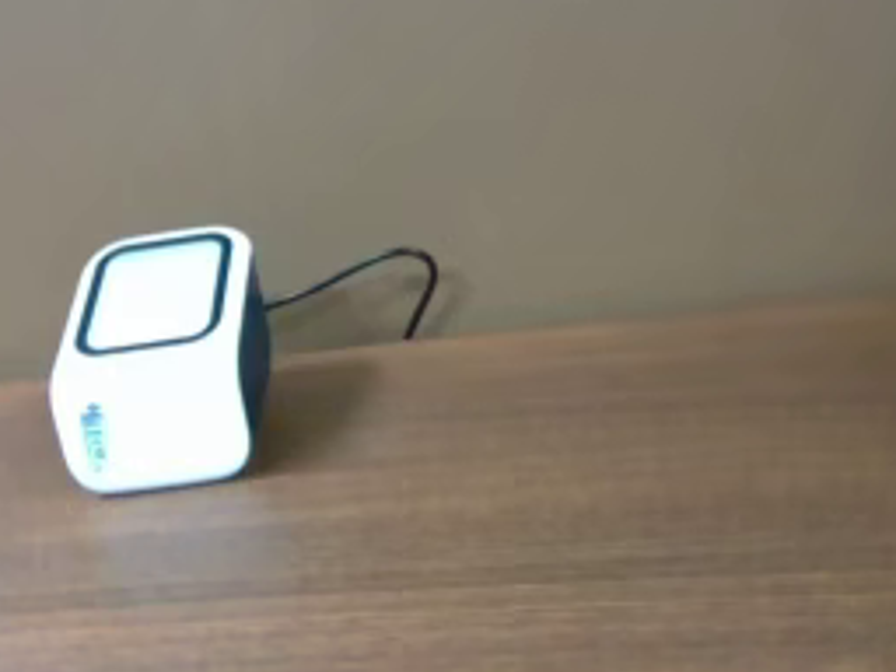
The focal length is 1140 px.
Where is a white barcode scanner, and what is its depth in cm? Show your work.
Position in the image: (169, 348)
Edges: (53, 374), (268, 347)
Span in pixels = sqrt((268 - 53)^2 + (374 - 347)^2) = 217 px
Actual span: about 9.8 cm
Depth = focal length * actual span / span in pixels = 1140 * 9.8 / 217 = 51.5 cm
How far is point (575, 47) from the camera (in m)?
0.583
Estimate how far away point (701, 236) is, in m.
0.621
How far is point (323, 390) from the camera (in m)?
0.605
